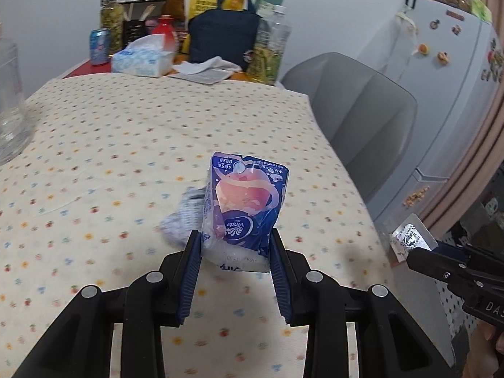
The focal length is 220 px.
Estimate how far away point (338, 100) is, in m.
0.64
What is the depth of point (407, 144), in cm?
45.0
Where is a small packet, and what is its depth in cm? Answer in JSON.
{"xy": [246, 188], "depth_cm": 12.9}
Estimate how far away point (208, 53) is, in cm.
56.8
